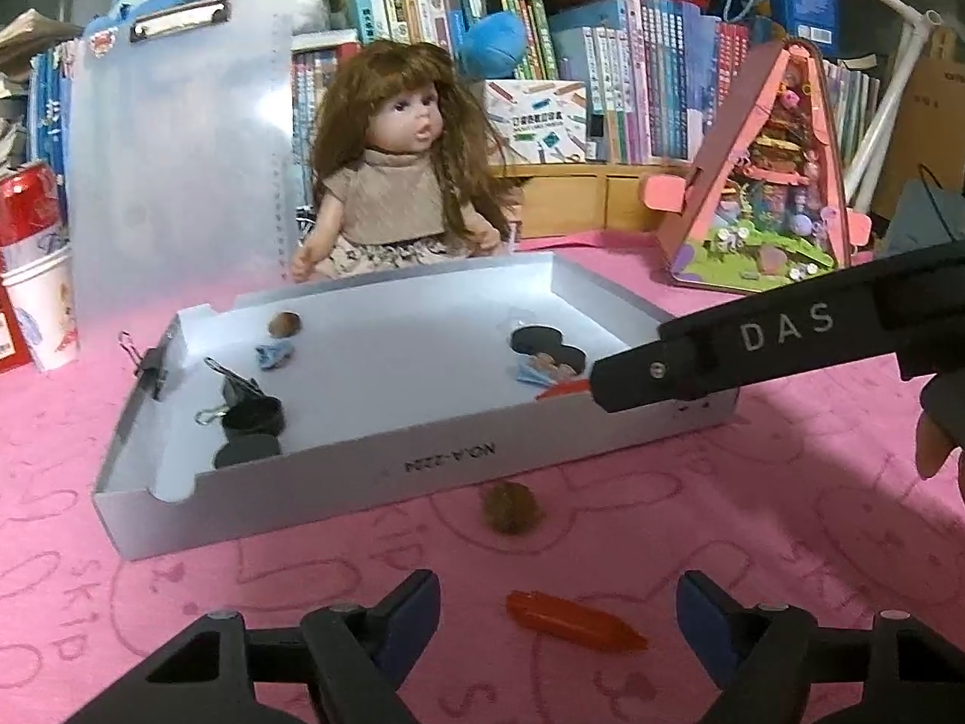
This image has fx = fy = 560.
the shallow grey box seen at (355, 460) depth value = 20 centimetres
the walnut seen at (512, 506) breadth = 2 centimetres
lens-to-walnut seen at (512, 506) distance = 20 centimetres
